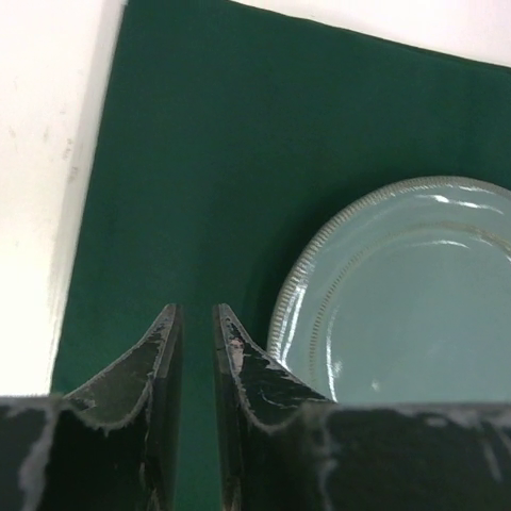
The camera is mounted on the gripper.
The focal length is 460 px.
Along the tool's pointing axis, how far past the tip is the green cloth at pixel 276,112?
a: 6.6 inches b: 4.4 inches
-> a
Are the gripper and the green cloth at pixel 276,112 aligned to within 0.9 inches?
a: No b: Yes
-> a
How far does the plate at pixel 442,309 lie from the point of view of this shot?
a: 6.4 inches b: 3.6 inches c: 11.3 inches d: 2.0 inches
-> c
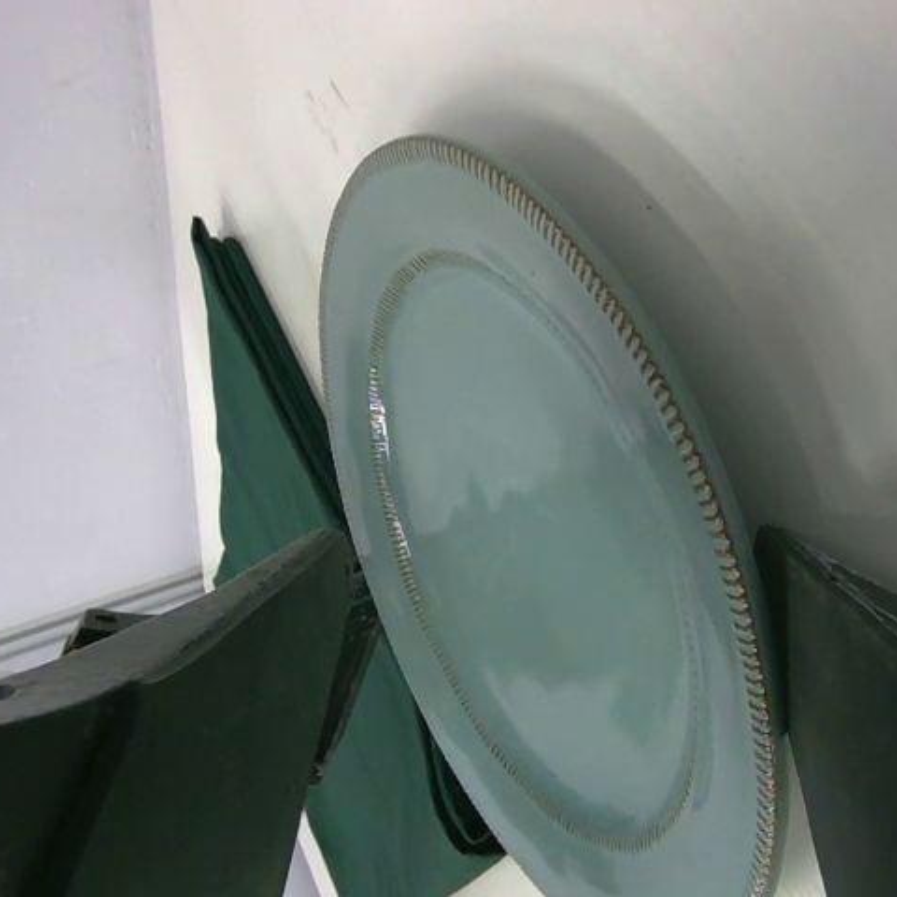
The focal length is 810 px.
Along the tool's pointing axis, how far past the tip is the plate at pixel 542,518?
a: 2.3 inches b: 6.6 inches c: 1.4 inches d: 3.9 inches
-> c
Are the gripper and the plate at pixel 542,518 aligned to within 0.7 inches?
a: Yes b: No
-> b
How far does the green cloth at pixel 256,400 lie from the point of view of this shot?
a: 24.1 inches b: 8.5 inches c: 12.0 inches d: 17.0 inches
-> d
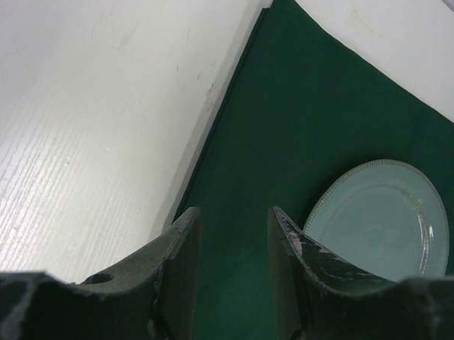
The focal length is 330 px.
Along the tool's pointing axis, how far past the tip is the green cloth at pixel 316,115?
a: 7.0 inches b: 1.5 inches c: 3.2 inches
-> a
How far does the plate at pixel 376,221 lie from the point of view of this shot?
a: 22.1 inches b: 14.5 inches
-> b
